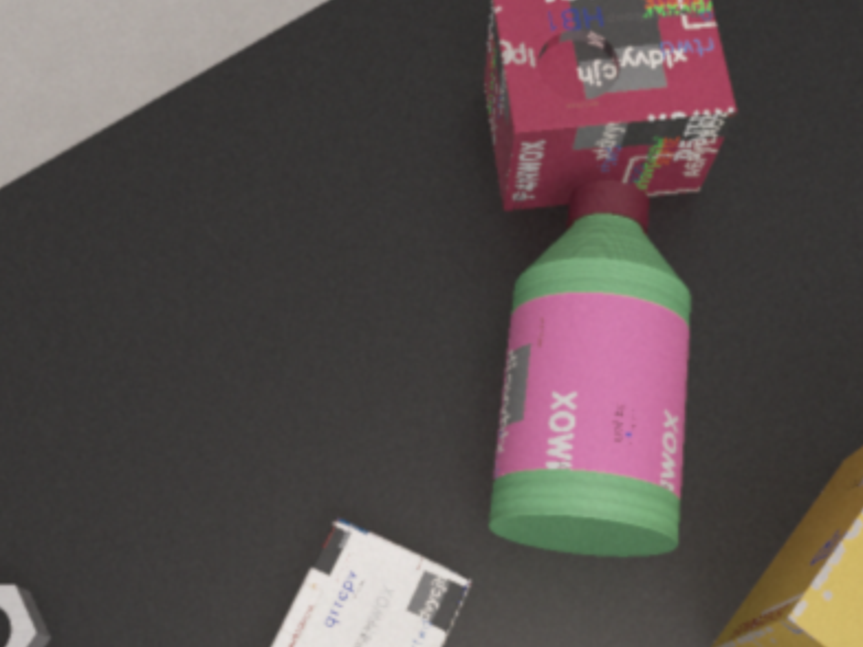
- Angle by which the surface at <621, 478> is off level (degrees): 15 degrees
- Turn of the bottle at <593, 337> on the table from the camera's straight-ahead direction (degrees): 6 degrees
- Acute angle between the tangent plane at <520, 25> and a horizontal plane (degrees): 0 degrees
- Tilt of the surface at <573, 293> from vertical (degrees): 66 degrees
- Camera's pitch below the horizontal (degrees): 69 degrees
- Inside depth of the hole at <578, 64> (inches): 0.3 inches
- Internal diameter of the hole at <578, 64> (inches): 1.2 inches
